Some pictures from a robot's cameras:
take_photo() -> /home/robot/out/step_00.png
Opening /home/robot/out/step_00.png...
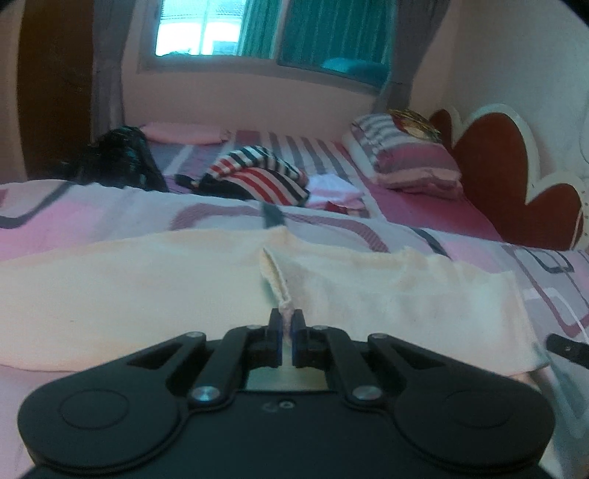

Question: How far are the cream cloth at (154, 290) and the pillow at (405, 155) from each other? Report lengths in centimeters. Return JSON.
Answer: {"value_cm": 126.4}

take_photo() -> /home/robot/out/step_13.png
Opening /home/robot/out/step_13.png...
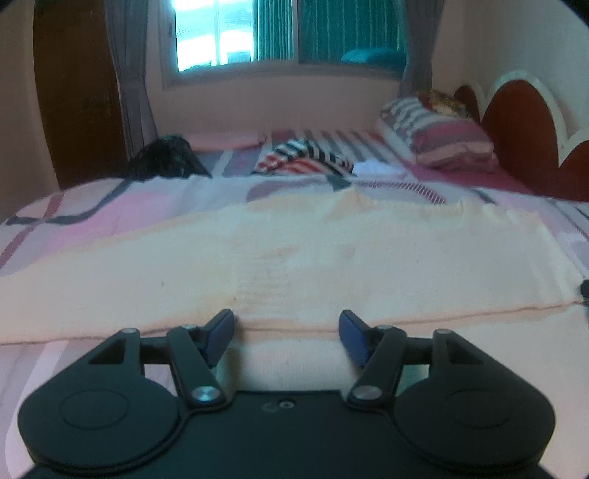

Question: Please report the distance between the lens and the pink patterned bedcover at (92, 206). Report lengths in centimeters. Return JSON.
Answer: {"value_cm": 30.9}

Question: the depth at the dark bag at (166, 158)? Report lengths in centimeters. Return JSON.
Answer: {"value_cm": 68.4}

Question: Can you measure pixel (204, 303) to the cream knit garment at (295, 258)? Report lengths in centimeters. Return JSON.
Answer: {"value_cm": 8.2}

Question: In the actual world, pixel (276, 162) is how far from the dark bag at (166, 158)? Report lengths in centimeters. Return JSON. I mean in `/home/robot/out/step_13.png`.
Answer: {"value_cm": 32.5}

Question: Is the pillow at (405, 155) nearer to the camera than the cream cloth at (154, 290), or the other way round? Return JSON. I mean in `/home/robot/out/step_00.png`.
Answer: {"value": "cream cloth"}

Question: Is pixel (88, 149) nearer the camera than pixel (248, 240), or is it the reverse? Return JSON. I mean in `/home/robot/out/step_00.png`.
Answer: {"value": "pixel (248, 240)"}

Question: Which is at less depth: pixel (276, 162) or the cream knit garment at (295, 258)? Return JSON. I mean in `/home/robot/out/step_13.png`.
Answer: {"value": "cream knit garment at (295, 258)"}

